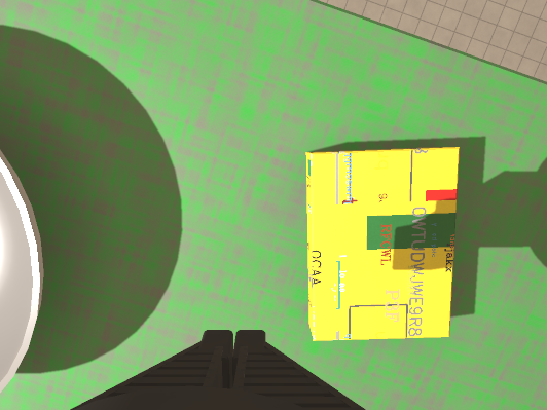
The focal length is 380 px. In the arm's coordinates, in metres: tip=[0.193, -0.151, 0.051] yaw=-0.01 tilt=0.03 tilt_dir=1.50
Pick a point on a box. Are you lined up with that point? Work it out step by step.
Box: pixel (380, 243)
Where the gripper would land: (248, 265)
Error right in the picture ≈ 0.066 m
Error up in the picture ≈ 0.019 m
Picture right, in the arm's axes = (cos(yaw), sin(yaw)) = (cos(-0.01), sin(-0.01)) = (1.000, -0.010)
Picture up, in the arm's axes = (-sin(yaw), cos(yaw)) = (0.010, 1.000)
Move = error right × picture right + error up × picture up = 0.066 × (1.000, -0.010) + 0.019 × (0.010, 1.000) = (0.066, 0.018) m
Goal = tip + move = (0.193, -0.151) + (0.066, 0.018) = (0.259, -0.133) m
Length of the move = √(0.066² + 0.018²) = 0.068 m
Lined up (within 0.02 m)? 0.068 ≥ 0.02, so no
